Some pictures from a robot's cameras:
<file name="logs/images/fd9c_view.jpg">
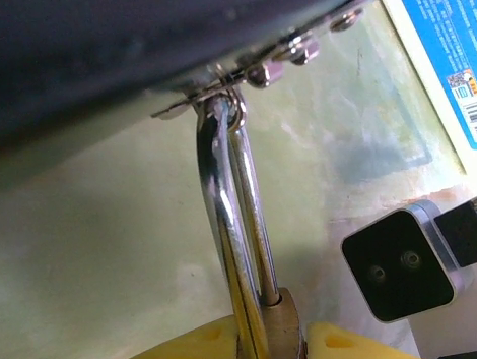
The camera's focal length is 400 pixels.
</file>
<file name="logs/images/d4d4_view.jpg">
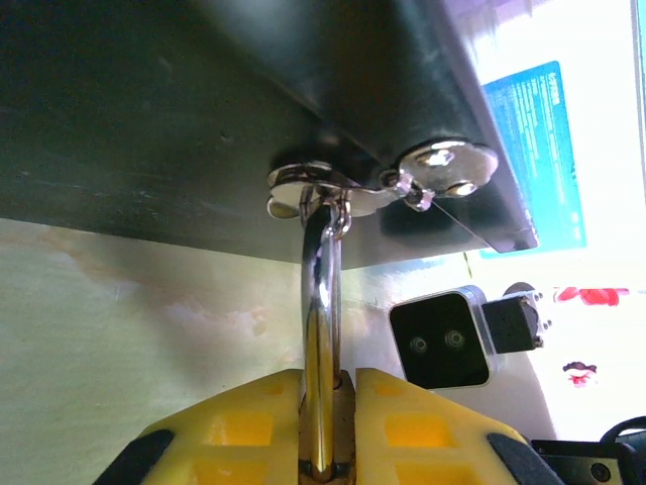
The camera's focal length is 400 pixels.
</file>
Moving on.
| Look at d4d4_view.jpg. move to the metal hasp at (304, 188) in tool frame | 0.4 cm left, 4.9 cm up, 0.8 cm back. |
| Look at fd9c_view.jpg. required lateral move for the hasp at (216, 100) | Left. |
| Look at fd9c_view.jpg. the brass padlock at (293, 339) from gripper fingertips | 1.7 cm. |
